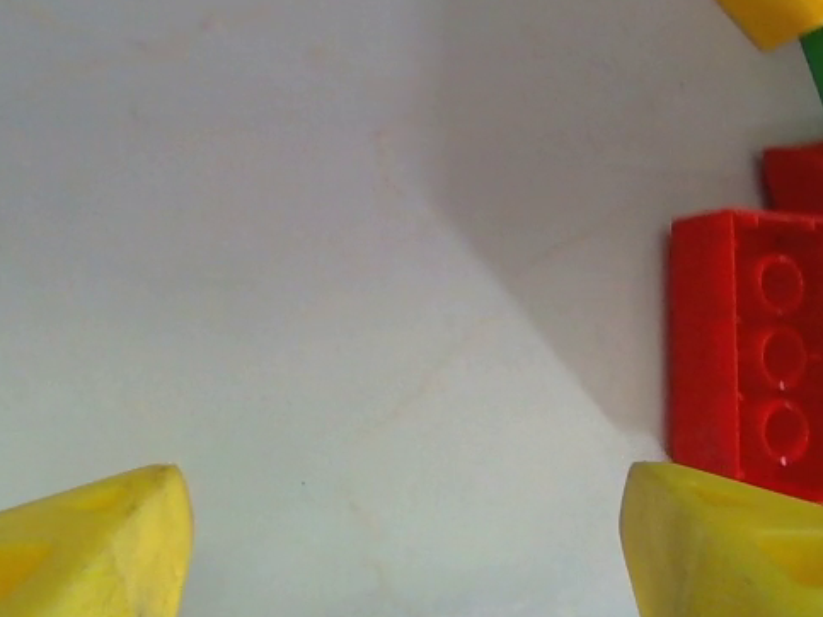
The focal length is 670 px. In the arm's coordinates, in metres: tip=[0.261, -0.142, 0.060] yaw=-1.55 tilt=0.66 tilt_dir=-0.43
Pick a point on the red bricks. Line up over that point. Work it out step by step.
Red bricks: pixel (760, 353)
Going straight down, the gripper lands at: (334, 449)
Gap right in the image ≈ 0.089 m
Gap up in the image ≈ 0.018 m
Image right, in the arm's axes = (cos(yaw), sin(yaw)) = (cos(-1.55), sin(-1.55)) = (0.021, -1.000)
Image up, in the arm's axes = (-sin(yaw), cos(yaw)) = (1.000, 0.021)
Move = gap right × image right + gap up × image up = 0.089 × (0.021, -1.000) + 0.018 × (1.000, 0.021) = (0.020, -0.089) m
Target = tip + move = (0.261, -0.142) + (0.020, -0.089) = (0.281, -0.231) m
Distance to move = √(0.020² + (-0.089)²) = 0.091 m
Lined up to begin with (within 0.02 m)? 0.091 ≥ 0.02, so no
